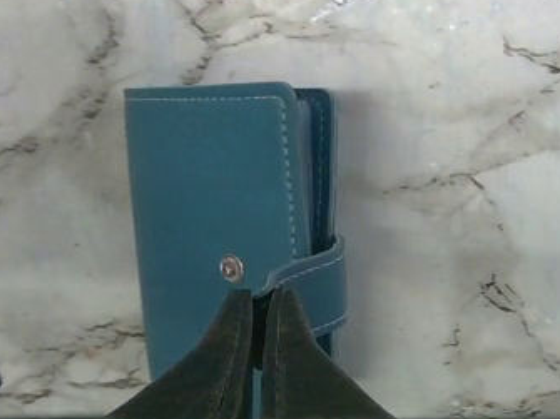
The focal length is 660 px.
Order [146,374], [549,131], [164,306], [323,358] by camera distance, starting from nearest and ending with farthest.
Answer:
[323,358], [549,131], [164,306], [146,374]

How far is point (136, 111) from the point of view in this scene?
19.3cm

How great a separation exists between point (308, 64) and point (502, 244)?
3.16 inches

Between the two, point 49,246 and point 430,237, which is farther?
point 49,246

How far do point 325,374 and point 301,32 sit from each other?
133 millimetres

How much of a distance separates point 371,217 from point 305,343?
0.339ft

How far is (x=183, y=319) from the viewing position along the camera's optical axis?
0.20 m

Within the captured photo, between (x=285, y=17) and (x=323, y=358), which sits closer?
(x=323, y=358)

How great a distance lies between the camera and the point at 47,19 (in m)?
0.23

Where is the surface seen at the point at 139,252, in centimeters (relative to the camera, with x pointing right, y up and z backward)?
(-4.3, -1.4, -20.5)

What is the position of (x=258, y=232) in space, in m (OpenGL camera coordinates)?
(-0.006, -0.007, -0.181)

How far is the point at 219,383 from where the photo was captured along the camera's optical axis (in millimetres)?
91

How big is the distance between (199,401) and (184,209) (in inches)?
4.41

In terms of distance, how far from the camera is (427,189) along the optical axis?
0.20 m

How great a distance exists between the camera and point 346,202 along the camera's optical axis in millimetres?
208

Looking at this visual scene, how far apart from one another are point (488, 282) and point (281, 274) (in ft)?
0.24

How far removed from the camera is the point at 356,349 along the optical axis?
0.715ft

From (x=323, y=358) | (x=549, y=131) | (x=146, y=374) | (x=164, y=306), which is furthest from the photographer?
(x=146, y=374)

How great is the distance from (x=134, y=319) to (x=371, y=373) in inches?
3.53

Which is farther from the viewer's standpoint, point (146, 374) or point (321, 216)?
point (146, 374)

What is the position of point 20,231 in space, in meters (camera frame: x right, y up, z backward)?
(-0.099, -0.008, -0.253)

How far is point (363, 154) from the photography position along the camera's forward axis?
203 millimetres

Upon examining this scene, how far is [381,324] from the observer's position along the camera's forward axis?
0.699ft
